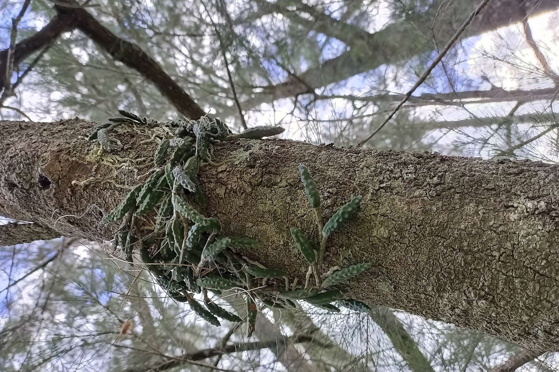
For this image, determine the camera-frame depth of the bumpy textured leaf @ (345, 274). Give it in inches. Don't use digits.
Nine inches

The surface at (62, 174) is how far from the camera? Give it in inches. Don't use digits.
Eleven inches

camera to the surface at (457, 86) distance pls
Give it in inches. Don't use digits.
Twenty-three inches

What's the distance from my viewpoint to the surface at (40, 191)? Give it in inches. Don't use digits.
Twelve inches

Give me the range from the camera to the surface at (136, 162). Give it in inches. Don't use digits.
Eleven inches

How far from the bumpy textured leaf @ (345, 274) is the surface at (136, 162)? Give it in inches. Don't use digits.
Five inches

